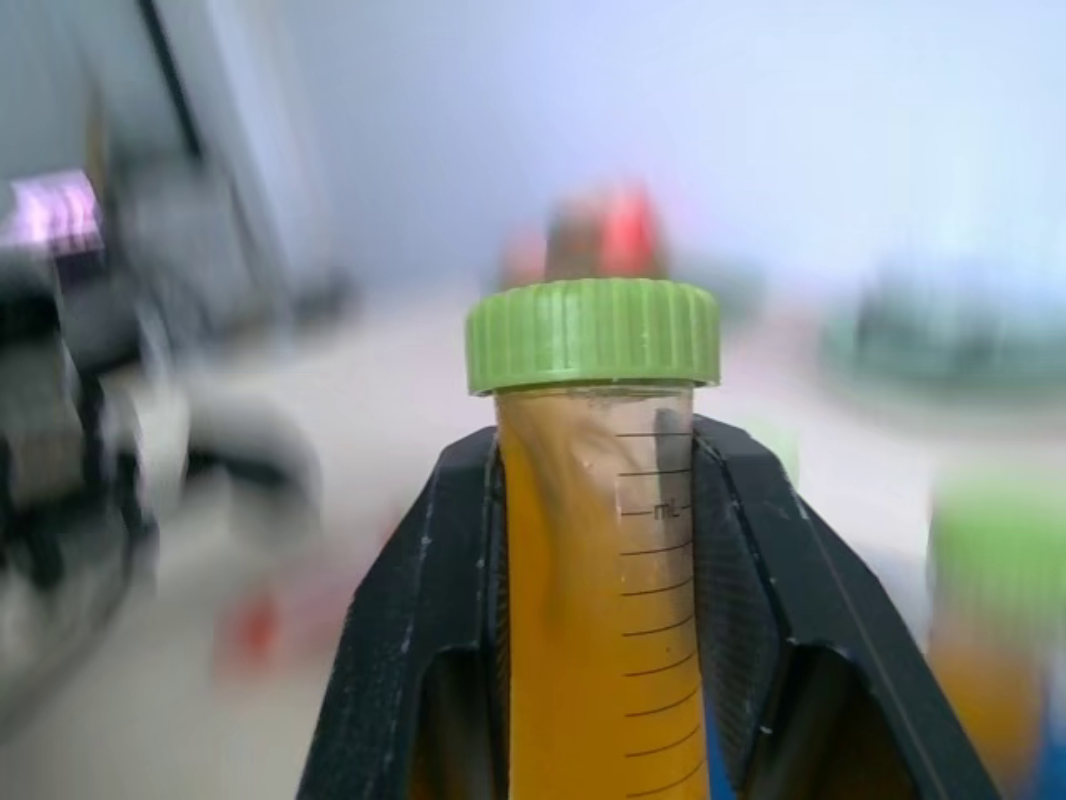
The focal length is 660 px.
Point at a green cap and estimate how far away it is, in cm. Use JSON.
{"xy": [590, 329], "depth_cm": 7.8}
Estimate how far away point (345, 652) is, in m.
0.061
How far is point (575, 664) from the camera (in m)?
0.082
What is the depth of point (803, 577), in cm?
6.3
